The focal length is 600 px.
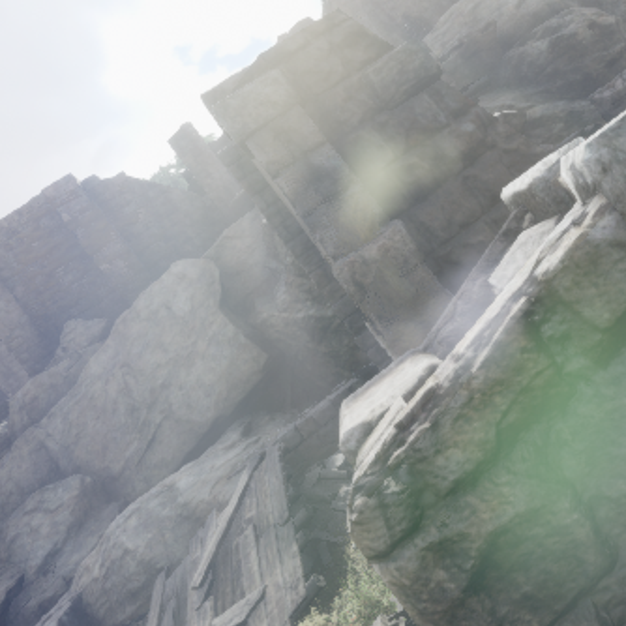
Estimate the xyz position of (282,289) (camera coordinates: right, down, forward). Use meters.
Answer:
(-0.88, -0.89, 20.20)

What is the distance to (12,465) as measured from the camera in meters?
24.1

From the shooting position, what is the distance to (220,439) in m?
19.6

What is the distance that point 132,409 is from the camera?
73.7 ft

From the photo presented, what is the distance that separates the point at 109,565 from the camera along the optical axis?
50.6 feet

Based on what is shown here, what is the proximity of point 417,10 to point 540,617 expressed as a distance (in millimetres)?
31854

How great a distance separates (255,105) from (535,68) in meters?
18.4

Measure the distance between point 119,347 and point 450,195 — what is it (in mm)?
19765

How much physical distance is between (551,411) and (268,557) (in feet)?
32.9

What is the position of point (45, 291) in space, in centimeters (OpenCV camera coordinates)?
(-1096, -118, 2784)

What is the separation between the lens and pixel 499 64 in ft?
69.3

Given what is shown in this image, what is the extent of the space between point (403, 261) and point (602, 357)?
4.08 m

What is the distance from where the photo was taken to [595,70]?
1892 cm

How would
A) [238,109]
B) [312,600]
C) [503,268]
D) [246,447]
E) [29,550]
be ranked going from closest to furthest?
[503,268], [238,109], [312,600], [246,447], [29,550]

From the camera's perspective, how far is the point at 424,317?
16.0 ft

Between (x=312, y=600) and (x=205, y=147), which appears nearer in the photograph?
(x=312, y=600)

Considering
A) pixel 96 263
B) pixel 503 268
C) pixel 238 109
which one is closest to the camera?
pixel 503 268

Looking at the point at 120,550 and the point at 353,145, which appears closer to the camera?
the point at 353,145

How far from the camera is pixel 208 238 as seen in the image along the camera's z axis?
27989 mm

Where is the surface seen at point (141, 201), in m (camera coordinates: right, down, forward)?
(-7.36, -5.15, 27.92)

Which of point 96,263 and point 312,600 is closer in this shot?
point 312,600

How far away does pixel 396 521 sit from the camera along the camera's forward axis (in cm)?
123

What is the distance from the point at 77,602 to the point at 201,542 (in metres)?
4.77
